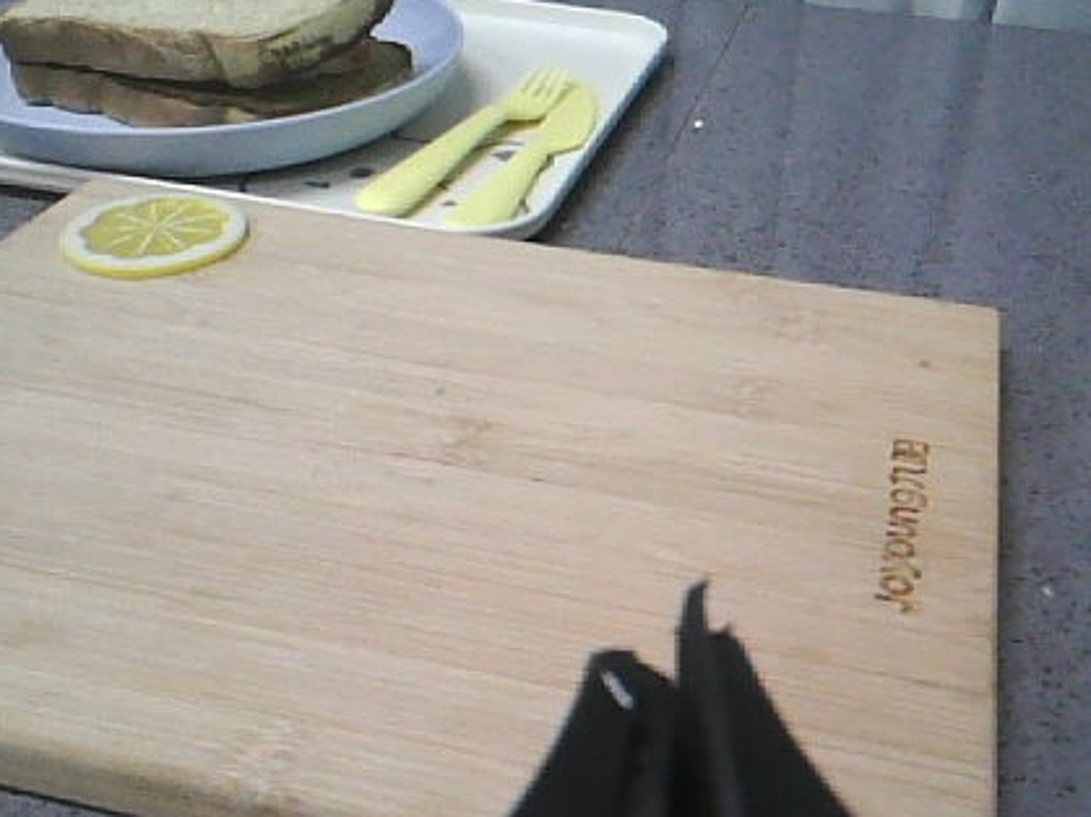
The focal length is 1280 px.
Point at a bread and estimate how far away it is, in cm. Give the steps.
Position in the image: (193, 3)
Edge pixels: (22, 1), (384, 11)
Size in pixels = sqrt((384 - 22)^2 + (11 - 1)^2) = 362 px
Physical size: about 15.0 cm
Depth = focal length * physical size / size in pixels = 1280 * 15.0 / 362 = 53.0 cm
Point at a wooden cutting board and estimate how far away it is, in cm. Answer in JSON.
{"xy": [256, 550], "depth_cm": 30.9}
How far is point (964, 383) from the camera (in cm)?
38.3
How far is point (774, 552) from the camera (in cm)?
31.5
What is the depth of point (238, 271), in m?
0.423
